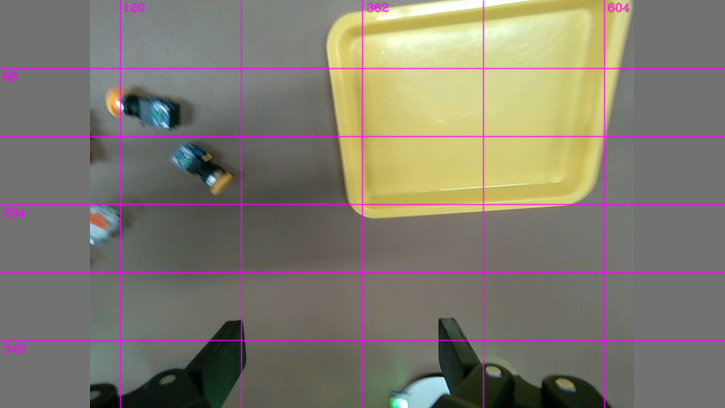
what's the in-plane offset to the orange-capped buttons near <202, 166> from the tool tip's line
Left 21.6 centimeters, then up 8.0 centimeters.
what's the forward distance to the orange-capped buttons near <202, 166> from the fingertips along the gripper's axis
31.6 centimeters.
